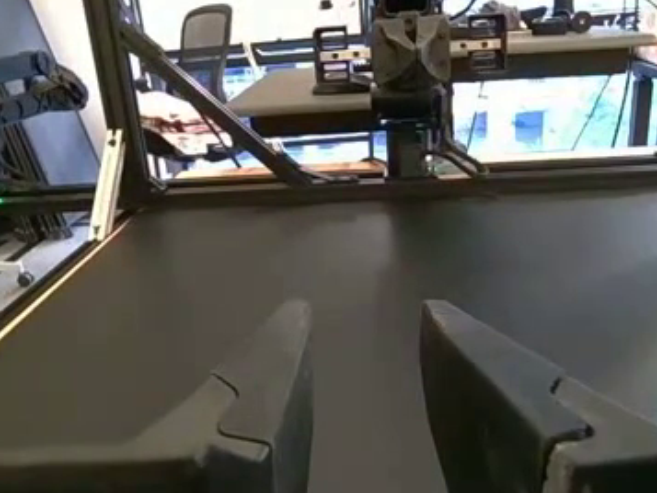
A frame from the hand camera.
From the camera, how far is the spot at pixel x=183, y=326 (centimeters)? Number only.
49.2
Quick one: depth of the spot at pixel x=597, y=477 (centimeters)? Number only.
5.3
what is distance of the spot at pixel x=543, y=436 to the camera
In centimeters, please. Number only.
6.2
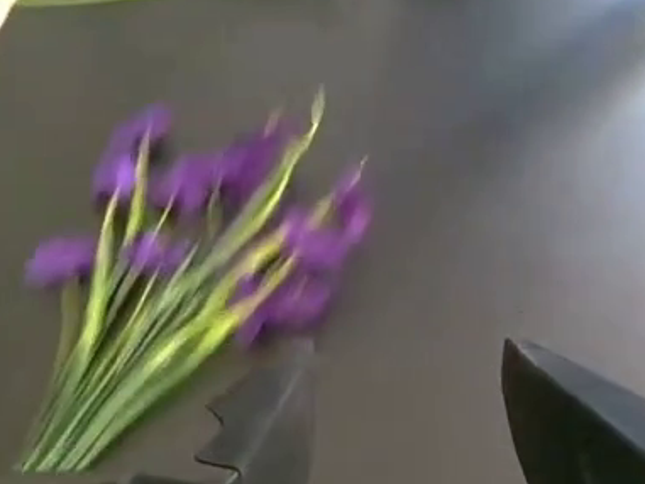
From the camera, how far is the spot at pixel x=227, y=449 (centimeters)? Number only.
6.3
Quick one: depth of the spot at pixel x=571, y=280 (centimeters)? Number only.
30.0
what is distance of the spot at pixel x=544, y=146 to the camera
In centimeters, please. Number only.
36.7
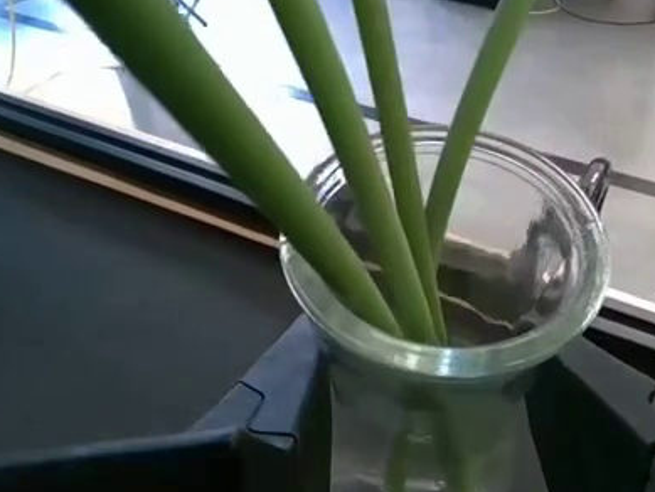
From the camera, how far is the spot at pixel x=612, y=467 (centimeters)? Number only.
6.5
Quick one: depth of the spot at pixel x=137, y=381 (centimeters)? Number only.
24.6
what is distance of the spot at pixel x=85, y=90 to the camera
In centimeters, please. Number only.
227.6
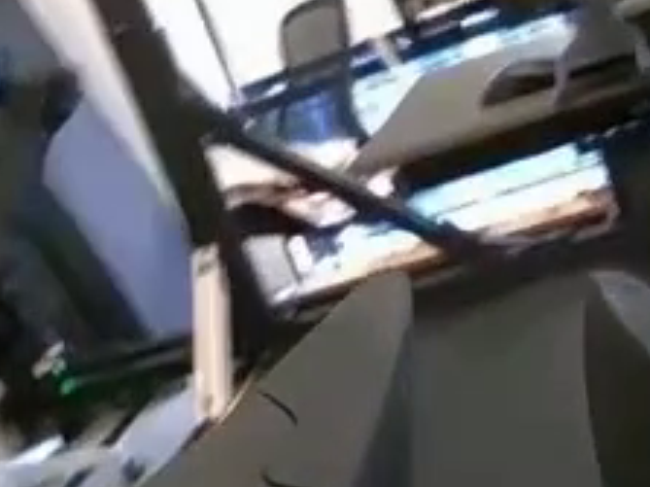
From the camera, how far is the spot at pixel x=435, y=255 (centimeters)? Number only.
87.0
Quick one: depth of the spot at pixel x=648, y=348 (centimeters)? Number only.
8.2
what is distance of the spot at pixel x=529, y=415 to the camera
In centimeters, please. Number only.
57.4
